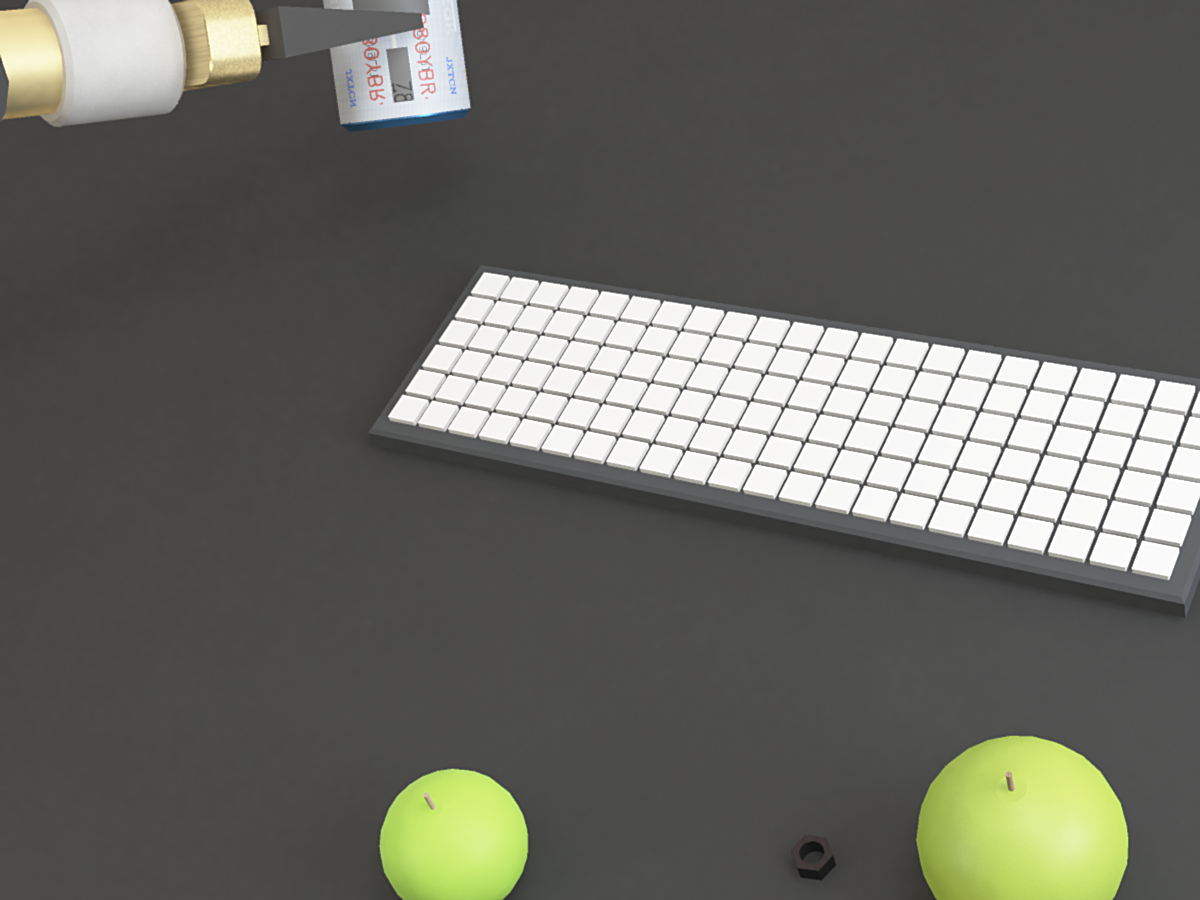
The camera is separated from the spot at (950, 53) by 47.1 inches.
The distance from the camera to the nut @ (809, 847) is 34.0 inches.
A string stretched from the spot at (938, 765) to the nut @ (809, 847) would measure 2.6 inches.
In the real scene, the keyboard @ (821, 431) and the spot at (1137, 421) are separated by 5.9 inches, point to point.
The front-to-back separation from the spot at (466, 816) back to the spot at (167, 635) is 7.5 inches.
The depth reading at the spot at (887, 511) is 37.7 inches.
